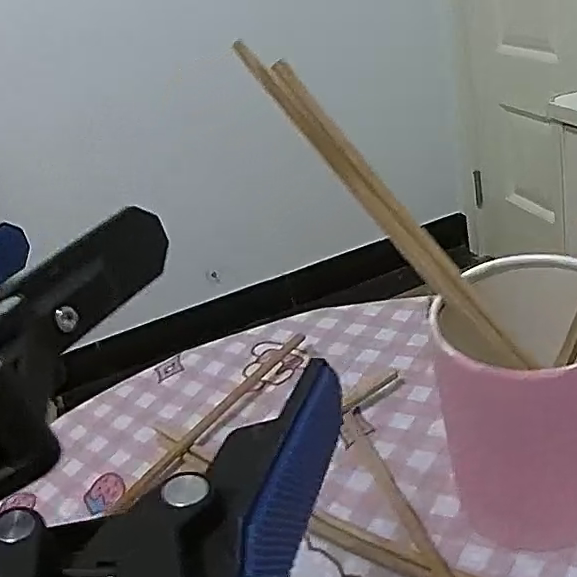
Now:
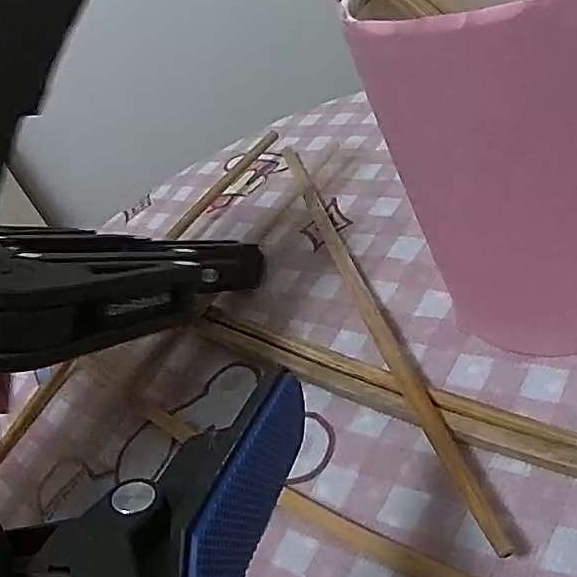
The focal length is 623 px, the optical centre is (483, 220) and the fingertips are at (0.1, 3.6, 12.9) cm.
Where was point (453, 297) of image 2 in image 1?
[461, 503]
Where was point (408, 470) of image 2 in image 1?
out of view
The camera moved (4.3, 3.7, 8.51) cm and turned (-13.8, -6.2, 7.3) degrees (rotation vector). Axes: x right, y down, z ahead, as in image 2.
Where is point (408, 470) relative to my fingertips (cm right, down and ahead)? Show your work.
In image 1: out of view, so can't triangulate
Estimated depth: about 16.3 cm
Right of the camera: about -2.1 cm
Down from the camera: about 7.0 cm
Offset = (right, down, depth) - fingertips = (-2.1, 7.0, 16.3) - (0.1, 3.6, 12.9) = (-2.2, 3.4, 3.4) cm
Is that point where the fingertips would close? no
